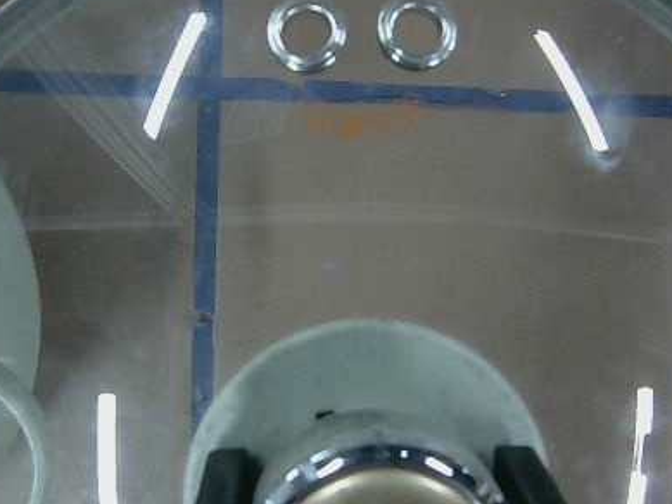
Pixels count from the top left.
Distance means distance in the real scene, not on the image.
Between the spot at (589,437) and the spot at (567,192), how far is it?
11.9 cm
Under 23 cm from the camera, the spot at (589,437)?
nope
Please estimate how far the spot at (244,175) lies from the spot at (33,409).
15.2 cm
